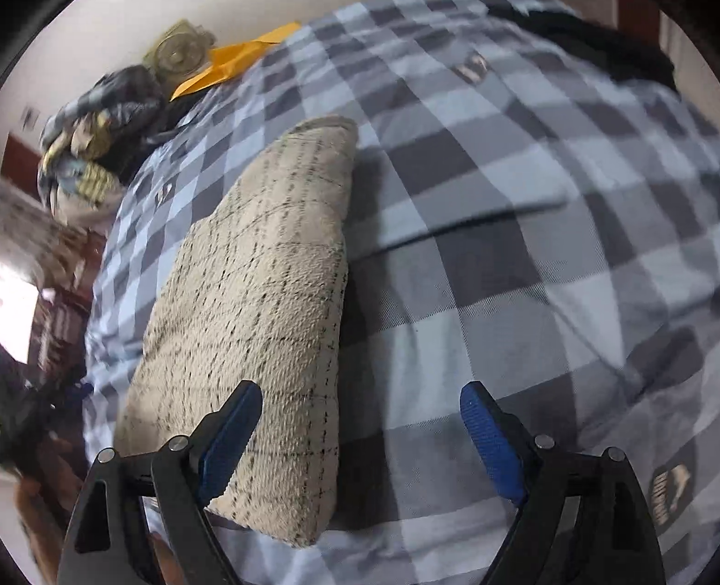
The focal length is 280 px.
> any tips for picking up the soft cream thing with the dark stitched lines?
pinch it gently across its narrow part and lift slowly, since it looks soft and could sag.
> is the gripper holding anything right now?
no, nothing between its fingers
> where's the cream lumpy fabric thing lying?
it's lying on top of the checked bedspread.
> Tell me the distance between the camera and the bedspread at pixel <522, 271>. Answer in inches. Roughly is fine. Tell me briefly.
It's 6 inches away.
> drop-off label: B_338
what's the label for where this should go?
B_338
> Quick one: depth of the surface at <531, 248> in inches? Roughly is fine. Tell me briefly.
Close to 6 inches.
